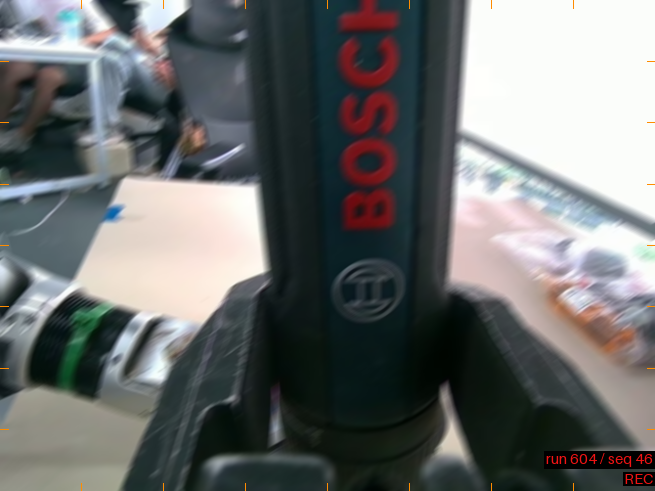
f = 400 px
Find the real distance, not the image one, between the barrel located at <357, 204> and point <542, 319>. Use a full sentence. The estimated distance from point <542, 319> to the barrel located at <357, 204> is 50.1 cm.
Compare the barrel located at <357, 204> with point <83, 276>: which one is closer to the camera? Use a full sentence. The barrel located at <357, 204> and point <83, 276> differ in depth, and the closer of them is the barrel located at <357, 204>.
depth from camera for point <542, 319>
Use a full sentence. The estimated depth of point <542, 319> from the camera is 48.2 cm.
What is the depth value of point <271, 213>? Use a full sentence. The distance from the camera to point <271, 213> is 6.8 cm.
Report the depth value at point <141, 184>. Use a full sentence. The distance from the camera to point <141, 184> is 61.4 cm.
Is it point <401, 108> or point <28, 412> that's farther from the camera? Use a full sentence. Comparing point <28, 412> and point <401, 108>, the more distant object is point <28, 412>.
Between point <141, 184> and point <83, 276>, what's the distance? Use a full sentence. The distance from point <141, 184> to point <83, 276> is 24.1 cm.
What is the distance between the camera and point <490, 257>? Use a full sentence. The estimated depth of point <490, 257> from the camera is 60.1 cm.
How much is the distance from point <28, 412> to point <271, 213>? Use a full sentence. The straight-line distance between point <28, 412> and point <271, 213> is 31.9 cm.
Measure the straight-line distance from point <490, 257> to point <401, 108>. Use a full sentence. From point <490, 257> to point <401, 108> it is 59.1 cm.
